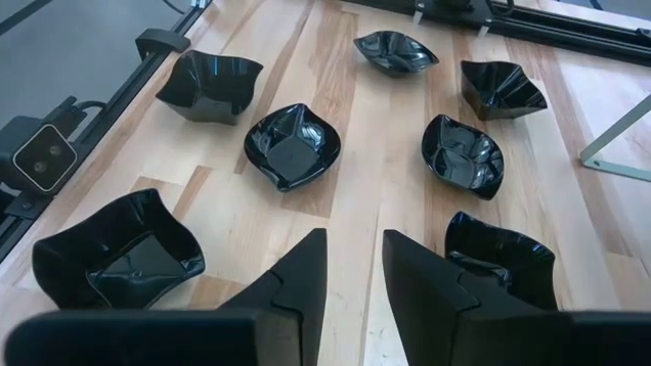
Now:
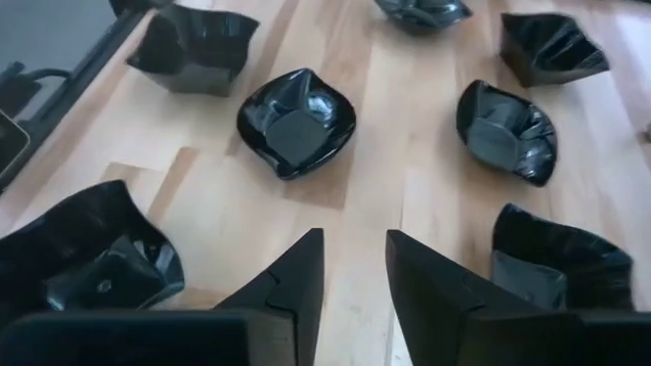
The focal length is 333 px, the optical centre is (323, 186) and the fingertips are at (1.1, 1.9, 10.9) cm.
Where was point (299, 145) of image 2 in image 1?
[294, 165]
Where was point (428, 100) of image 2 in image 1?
[400, 130]
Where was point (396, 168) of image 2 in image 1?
[373, 184]
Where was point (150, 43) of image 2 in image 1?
[174, 81]
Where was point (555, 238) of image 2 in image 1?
[500, 241]
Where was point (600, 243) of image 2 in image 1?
[535, 245]
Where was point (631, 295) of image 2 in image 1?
[553, 286]
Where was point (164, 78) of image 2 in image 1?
[183, 109]
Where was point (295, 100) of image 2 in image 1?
[291, 129]
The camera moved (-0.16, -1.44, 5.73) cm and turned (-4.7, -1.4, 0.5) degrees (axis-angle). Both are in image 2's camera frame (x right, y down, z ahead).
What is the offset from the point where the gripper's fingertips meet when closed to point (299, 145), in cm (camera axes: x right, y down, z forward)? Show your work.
Same point in image 1: (294, 165)
Lens distortion: small
Without the rotation = (294, 165) rotated by (4.7, 1.4, -0.5) degrees = (302, 138)
Parallax in y = 138 − 145 = -7 px, too small to triangulate
Depth ≈ 25.5 cm
Right of the camera = (x − centre x) × depth ÷ focal length = (299 − 323) × 25.5 ÷ 333 = -1.8 cm
Down from the camera = (y − centre y) × depth ÷ focal length = (145 − 186) × 25.5 ÷ 333 = -3.1 cm
From the fingertips = (right, down, depth) − fingertips = (-1.8, -3.1, 25.5) − (1.1, 1.9, 10.9) = (-2.9, -5.0, 14.6) cm
Is that point where the fingertips would close? no
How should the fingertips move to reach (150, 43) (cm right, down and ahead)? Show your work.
Same point in image 1: (174, 81)
Lens distortion: small
Without the rotation = (174, 81) rotated by (4.7, 1.4, -0.5) degrees = (178, 53)
Parallax in x = 178 − 150 = 28 px
Pixels from centre = 178 − 323 = -145 px
Depth = (focal length × move right − pixels from centre × move ahead) ÷ parallax = (333 × (-0.16) − (-145) × 5.73) ÷ 28 = (-53.28 − (-830.85)) ÷ 28 = 777.57 ÷ 28 = 27.8 cm
Right of the camera ≈ -14.6 cm
Down from the camera ≈ -12.1 cm
From the fingertips = (right, down, depth) − fingertips = (-14.6, -12.1, 27.8) − (1.1, 1.9, 10.9) = (-15.7, -14.0, 16.9) cm
Is that point where the fingertips would close? no
